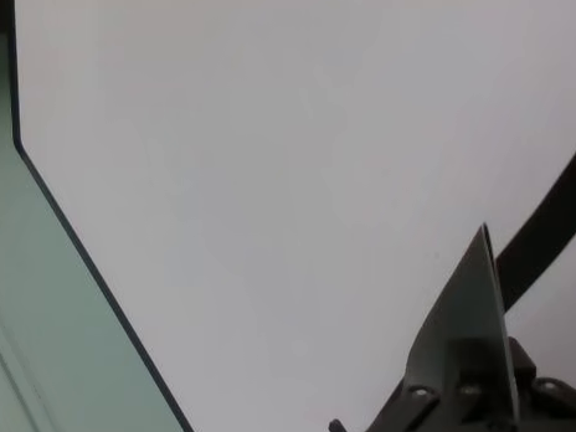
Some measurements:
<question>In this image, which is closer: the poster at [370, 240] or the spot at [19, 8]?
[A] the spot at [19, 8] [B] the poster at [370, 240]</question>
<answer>[B] the poster at [370, 240]</answer>
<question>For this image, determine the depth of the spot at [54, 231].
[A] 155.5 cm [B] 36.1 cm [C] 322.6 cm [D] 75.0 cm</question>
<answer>[A] 155.5 cm</answer>
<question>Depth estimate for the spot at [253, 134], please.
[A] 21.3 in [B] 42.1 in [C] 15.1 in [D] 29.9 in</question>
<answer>[C] 15.1 in</answer>
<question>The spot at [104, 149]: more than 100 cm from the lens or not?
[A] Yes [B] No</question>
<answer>[B] No</answer>
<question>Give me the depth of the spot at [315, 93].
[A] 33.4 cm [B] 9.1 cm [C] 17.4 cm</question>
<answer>[A] 33.4 cm</answer>
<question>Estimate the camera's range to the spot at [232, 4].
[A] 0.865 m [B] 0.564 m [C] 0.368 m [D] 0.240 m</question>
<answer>[C] 0.368 m</answer>
